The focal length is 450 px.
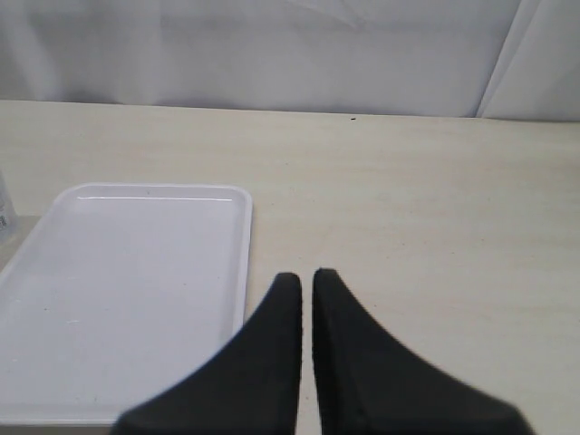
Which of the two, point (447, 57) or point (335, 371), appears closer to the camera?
point (335, 371)

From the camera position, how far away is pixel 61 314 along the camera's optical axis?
32.5 centimetres

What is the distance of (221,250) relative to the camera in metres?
0.384

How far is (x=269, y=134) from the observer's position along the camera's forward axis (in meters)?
0.570

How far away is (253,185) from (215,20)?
0.794 ft

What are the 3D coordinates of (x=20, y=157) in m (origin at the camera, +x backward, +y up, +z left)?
(-0.504, 0.048, 0.300)

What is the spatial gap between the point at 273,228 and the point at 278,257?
0.039 metres

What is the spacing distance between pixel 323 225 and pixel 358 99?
0.266m

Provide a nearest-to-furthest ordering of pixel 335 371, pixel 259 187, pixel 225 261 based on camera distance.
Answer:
1. pixel 335 371
2. pixel 225 261
3. pixel 259 187

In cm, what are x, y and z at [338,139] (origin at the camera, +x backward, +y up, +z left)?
(-56.3, 7.7, -6.3)

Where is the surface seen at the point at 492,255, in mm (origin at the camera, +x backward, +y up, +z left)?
(-387, -47, -175)

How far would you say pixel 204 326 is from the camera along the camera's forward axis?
318 mm

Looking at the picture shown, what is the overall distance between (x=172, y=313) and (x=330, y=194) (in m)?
0.201

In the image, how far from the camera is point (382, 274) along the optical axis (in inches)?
14.26

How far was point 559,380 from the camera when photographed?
0.290 meters

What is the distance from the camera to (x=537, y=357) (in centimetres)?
30.3

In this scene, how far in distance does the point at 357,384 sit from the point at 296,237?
334 mm

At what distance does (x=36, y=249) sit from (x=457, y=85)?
0.521 meters

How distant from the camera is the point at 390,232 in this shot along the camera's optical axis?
1.334 feet

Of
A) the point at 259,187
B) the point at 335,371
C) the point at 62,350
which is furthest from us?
the point at 259,187

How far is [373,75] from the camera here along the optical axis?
0.593 m

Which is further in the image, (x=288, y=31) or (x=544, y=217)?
(x=288, y=31)

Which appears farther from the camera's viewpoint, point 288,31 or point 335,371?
point 288,31
